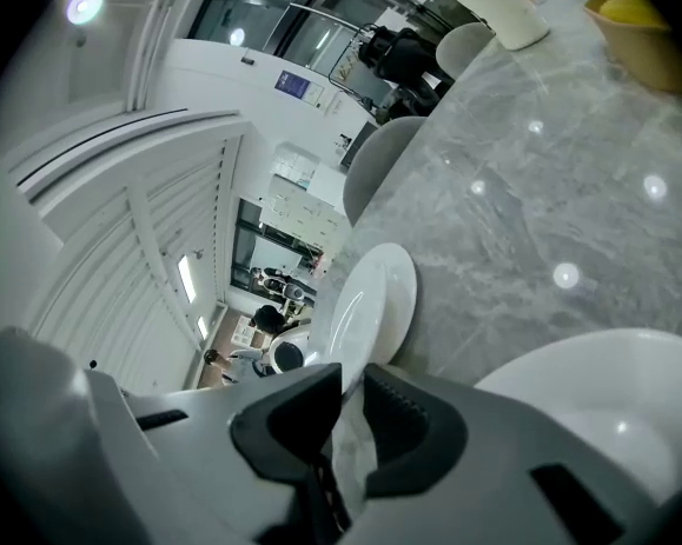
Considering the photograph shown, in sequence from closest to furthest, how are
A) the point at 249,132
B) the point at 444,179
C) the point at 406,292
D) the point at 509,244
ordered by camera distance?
the point at 509,244 < the point at 406,292 < the point at 444,179 < the point at 249,132

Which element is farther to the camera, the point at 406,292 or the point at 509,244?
the point at 406,292

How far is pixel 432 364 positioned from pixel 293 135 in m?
3.136

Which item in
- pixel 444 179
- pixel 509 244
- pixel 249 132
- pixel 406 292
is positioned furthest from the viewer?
pixel 249 132

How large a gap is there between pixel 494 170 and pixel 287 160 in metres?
2.883

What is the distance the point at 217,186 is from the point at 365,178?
367.5cm

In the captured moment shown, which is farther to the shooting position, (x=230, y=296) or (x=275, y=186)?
(x=230, y=296)

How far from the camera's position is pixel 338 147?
7.629 feet

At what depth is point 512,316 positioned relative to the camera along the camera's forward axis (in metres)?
0.065

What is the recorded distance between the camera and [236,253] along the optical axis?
13.837ft

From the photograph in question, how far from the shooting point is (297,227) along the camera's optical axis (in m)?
3.011

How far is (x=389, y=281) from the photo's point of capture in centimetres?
16.6

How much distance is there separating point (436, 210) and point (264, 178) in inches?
132.77

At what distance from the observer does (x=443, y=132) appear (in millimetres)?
187

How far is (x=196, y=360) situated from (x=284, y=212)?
4.647m

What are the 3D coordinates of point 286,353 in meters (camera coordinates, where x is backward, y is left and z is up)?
(-0.915, 0.304, -0.447)

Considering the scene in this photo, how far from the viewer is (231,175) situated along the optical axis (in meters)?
2.715

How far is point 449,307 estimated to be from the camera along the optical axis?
105 mm

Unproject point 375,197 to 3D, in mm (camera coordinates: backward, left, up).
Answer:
(-336, -67, 151)

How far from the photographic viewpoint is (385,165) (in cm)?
33.3

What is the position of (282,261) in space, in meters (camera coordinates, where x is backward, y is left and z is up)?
(-4.286, 1.448, 0.264)
